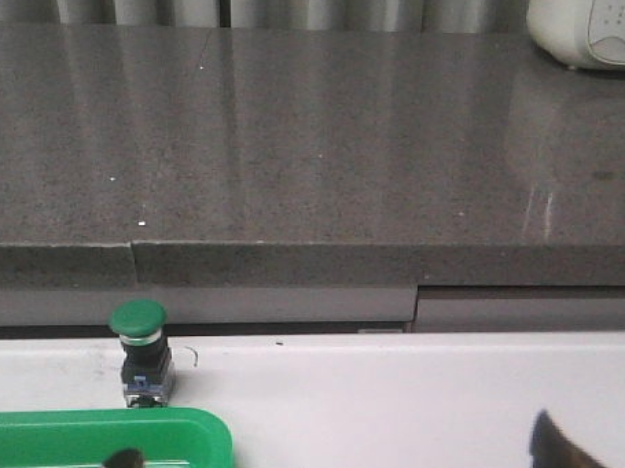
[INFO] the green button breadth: 37 mm
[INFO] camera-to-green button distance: 473 mm
